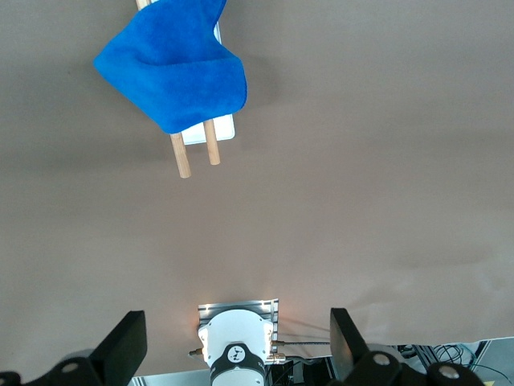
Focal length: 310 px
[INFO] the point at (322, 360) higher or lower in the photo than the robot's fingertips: lower
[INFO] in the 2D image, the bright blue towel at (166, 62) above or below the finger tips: above
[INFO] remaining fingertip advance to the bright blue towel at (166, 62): 20.0 centimeters
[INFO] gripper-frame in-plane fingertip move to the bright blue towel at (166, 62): 9.4 centimeters left; 19.5 centimeters up
